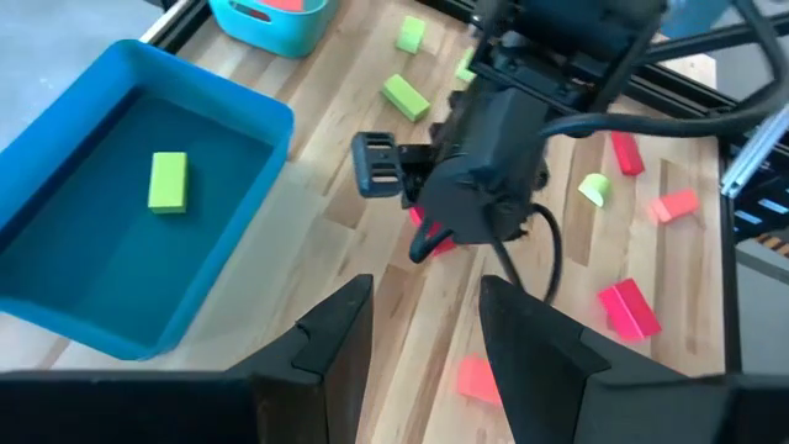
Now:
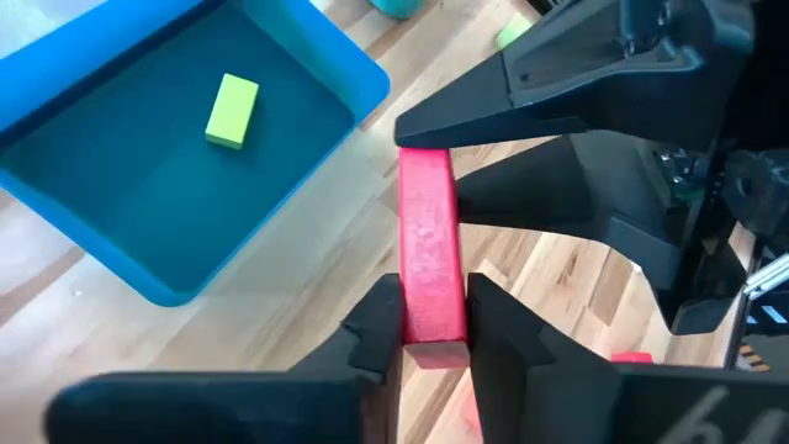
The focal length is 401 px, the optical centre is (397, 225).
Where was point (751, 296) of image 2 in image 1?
[731, 195]
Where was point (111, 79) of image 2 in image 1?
[60, 188]
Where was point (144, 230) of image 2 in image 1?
[117, 305]
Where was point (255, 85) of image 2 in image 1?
[183, 154]
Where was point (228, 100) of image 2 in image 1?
[162, 173]
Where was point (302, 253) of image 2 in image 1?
[264, 284]
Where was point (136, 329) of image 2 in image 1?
hidden
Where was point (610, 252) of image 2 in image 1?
[568, 196]
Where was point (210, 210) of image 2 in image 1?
[171, 271]
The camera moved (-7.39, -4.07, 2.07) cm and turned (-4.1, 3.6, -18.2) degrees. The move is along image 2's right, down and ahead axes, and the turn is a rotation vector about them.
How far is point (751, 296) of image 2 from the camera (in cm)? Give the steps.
Match in image 1: (731, 195)
Lens distortion: small
With the camera's turn undone = (731, 195) rotated by (4.1, -3.6, 18.2) degrees = (688, 266)
Shift in x = 688 − 751 = -63 px
Pixels from centre = 688 − 397 = 291 px
Depth = (focal length × move right − pixels from centre × move ahead) / shift = (401 × (-7.39) − 291 × 2.07) / (-63) = (-2963.39 − 602.37) / (-63) = -3565.76 / (-63) = 56.6 cm
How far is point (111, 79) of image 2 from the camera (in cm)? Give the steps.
Match in image 1: (60, 188)
Lens distortion: small
With the camera's turn undone = (60, 188) rotated by (4.1, -3.6, 18.2) degrees = (44, 40)
Shift in x = 44 − 111 = -67 px
Pixels from centre = 44 − 397 = -353 px
Depth = (focal length × move right − pixels from centre × move ahead) / shift = (401 × (-7.39) − (-353) × 2.07) / (-67) = (-2963.39 − (-730.71)) / (-67) = -2232.68 / (-67) = 33.3 cm
